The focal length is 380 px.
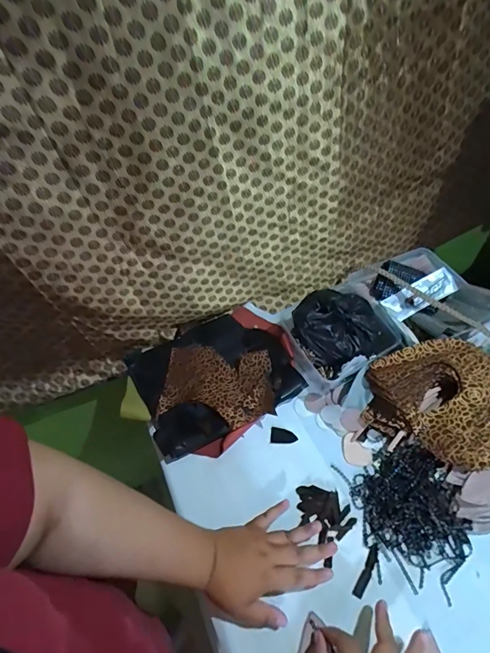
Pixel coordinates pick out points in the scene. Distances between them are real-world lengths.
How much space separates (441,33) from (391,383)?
0.474 metres

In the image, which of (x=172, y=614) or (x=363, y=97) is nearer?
(x=363, y=97)

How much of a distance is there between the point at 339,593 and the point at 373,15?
69.9cm

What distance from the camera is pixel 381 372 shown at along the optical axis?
0.592 m

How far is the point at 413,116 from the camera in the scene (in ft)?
1.855

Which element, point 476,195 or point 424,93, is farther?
point 476,195

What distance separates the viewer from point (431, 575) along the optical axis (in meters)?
0.495

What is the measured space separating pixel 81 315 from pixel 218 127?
34.3 cm

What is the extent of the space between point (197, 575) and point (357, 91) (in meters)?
0.634

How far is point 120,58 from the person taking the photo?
1.219 ft

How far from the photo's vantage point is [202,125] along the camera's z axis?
0.453 meters

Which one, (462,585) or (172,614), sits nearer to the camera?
(462,585)

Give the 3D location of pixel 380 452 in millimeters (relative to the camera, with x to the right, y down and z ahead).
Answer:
(210, 195, 586)

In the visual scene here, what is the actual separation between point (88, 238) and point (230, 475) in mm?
399

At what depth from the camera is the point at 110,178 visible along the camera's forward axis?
0.461 m

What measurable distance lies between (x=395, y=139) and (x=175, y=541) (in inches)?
24.77

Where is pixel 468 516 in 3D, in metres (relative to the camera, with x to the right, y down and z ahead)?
(0.301, 0.256, 0.511)

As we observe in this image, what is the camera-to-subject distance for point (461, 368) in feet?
1.893

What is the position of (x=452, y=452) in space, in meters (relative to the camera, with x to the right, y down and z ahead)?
(0.286, 0.173, 0.521)

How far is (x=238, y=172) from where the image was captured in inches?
20.79

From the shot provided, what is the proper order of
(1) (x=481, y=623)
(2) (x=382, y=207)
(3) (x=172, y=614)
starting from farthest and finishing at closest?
(3) (x=172, y=614), (2) (x=382, y=207), (1) (x=481, y=623)

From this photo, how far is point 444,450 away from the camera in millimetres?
524

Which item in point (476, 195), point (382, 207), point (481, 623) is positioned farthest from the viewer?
point (476, 195)
